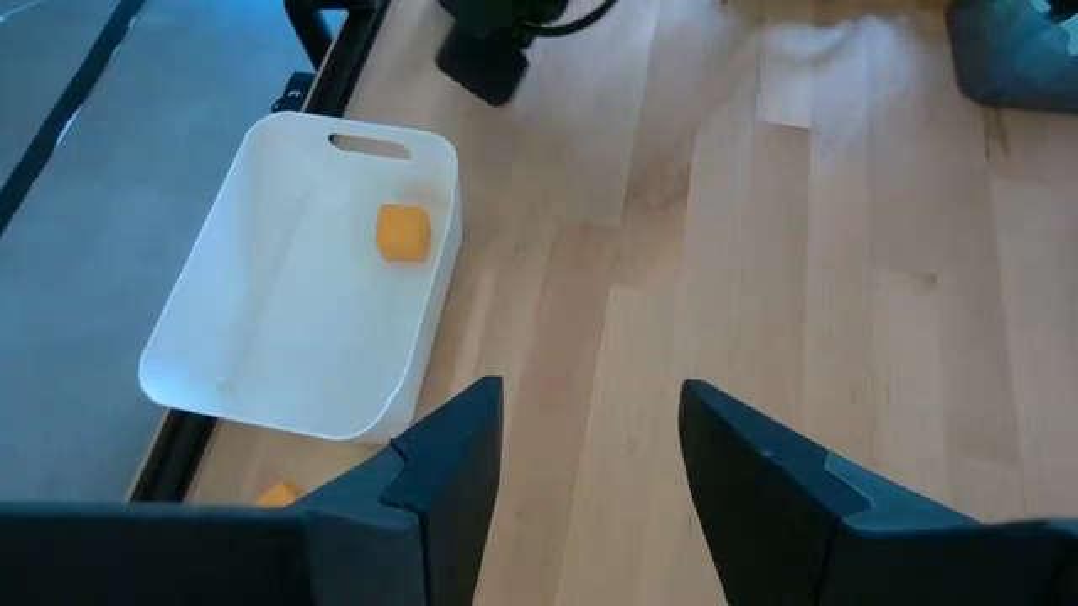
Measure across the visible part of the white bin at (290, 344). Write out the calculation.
Physical span ~ 21.2 cm
Edges: (266, 426), (349, 122)
Span in the image = sqrt((349 - 266)**2 + (426 - 122)**2) = 315 px
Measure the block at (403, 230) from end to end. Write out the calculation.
Physical span ~ 3.9 cm
Edges: (401, 259), (406, 206)
Span in the image = sqrt((406 - 401)**2 + (259 - 206)**2) = 53 px
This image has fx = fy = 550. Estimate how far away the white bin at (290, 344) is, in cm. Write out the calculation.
Distance = focal length * physical span / span in the image = 550 * 21.2 / 315 = 37.0 cm
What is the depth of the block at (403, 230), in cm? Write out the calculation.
Distance = focal length * physical span / span in the image = 550 * 3.9 / 53 = 40.5 cm
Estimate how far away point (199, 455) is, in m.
0.359
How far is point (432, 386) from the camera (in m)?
0.377
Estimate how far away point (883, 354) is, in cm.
38.2
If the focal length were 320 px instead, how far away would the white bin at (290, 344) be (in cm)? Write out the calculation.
Distance = focal length * physical span / span in the image = 320 * 21.2 / 315 = 21.5 cm
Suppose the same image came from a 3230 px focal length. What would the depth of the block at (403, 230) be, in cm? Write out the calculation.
Distance = focal length * physical span / span in the image = 3230 * 3.9 / 53 = 237.7 cm
